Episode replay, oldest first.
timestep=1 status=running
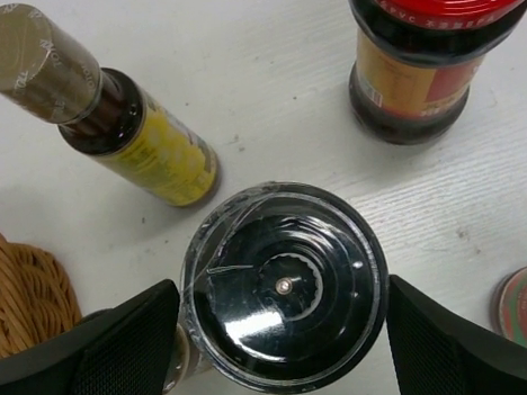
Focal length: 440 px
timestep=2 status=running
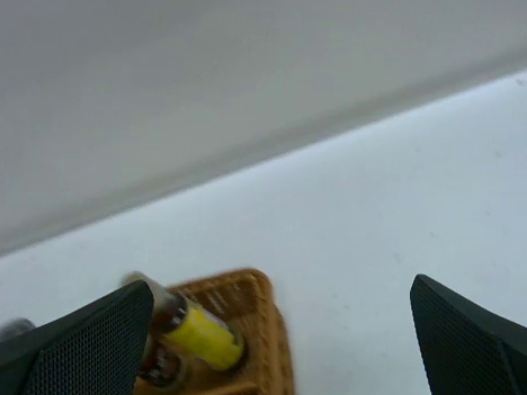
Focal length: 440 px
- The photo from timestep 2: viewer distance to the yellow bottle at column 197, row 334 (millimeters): 378
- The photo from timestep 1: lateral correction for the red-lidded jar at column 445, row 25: right
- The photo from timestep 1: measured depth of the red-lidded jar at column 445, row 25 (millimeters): 139
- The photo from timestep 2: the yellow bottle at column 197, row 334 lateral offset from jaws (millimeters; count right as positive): -77
